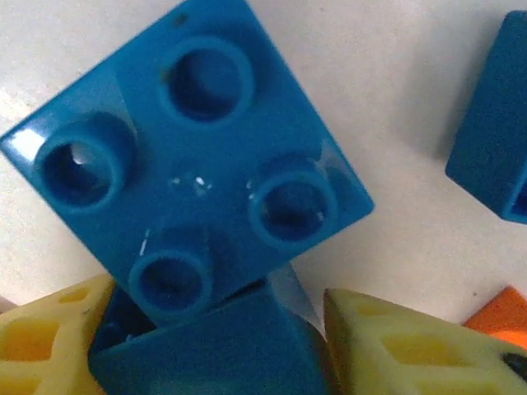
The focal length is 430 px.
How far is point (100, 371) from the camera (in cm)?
6.3
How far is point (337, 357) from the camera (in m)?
0.07
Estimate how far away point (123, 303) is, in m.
0.08
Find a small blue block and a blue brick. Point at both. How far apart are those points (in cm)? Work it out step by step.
Small blue block: at (514, 158), depth ~ 6.6 cm
Blue brick: at (245, 358), depth ~ 6.4 cm
Difference across the image ~ 5.1 cm
Depth difference = 6.6 - 6.4 = 0.2 cm
Total distance = sqrt(difference across the image**2 + depth difference**2) = sqrt(5.1**2 + 0.2**2) = 5.1 cm
